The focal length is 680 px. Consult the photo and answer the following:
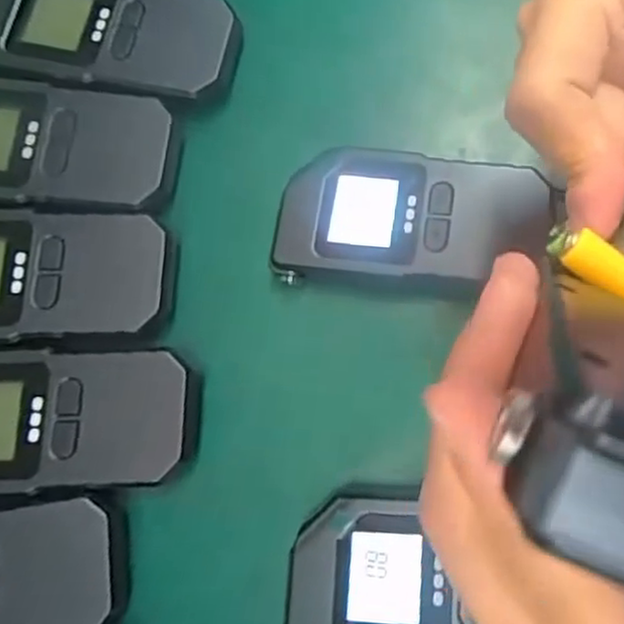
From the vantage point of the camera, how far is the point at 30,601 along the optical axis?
0.30 metres

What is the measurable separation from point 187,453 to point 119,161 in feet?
0.43

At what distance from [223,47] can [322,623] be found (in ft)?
0.81

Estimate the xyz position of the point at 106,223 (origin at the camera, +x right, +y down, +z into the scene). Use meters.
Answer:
(-0.086, -0.041, 0.314)

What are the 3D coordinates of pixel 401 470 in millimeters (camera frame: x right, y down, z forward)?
(42, 68, 308)

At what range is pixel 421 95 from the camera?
0.32 m

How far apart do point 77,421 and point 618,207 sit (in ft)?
0.77

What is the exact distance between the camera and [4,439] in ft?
1.01

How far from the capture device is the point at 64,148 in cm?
32.0

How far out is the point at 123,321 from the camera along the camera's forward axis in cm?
30.7

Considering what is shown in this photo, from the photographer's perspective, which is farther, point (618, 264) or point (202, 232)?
point (202, 232)

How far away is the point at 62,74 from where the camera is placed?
325 mm

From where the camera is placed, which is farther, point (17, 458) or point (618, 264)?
point (17, 458)

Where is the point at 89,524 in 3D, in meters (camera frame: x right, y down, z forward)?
(-0.082, 0.079, 0.300)

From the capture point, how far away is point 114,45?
0.32 meters

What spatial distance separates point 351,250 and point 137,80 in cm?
12.9

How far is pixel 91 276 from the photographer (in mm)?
312

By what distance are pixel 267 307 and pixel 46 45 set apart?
6.22 inches

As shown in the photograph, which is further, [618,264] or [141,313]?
[141,313]

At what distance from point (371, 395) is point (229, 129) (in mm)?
140

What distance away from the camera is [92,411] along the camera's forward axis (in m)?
0.30
